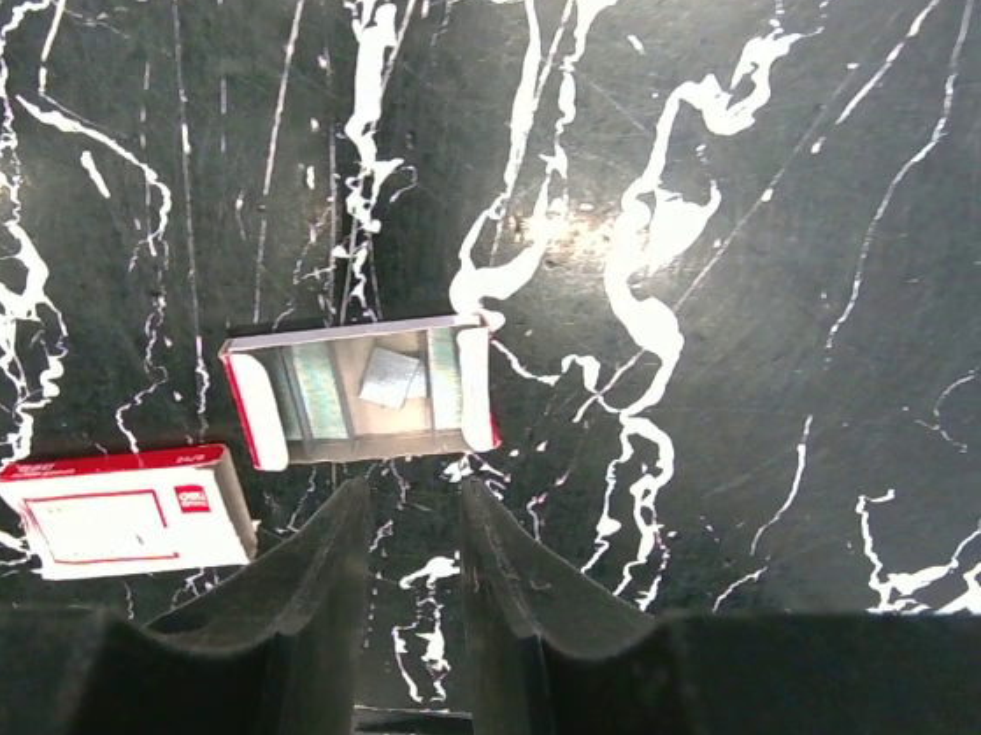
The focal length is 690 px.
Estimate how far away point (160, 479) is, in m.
0.199
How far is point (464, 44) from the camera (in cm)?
15.0
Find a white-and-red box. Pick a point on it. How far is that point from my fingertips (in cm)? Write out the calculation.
Where the fingertips would meet: at (413, 496), depth ≈ 14.9 cm
White-and-red box: at (160, 511), depth ≈ 20.4 cm
Forward = object depth - fingertip depth = 20.4 - 14.9 = 5.5 cm
Right of the fingertips ≈ -7.6 cm
Down from the fingertips ≈ 1.2 cm
Total distance = √(forward² + right² + down²) = √(5.5² + (-7.6)² + 1.2²) = 9.5 cm
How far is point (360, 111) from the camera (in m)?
0.157
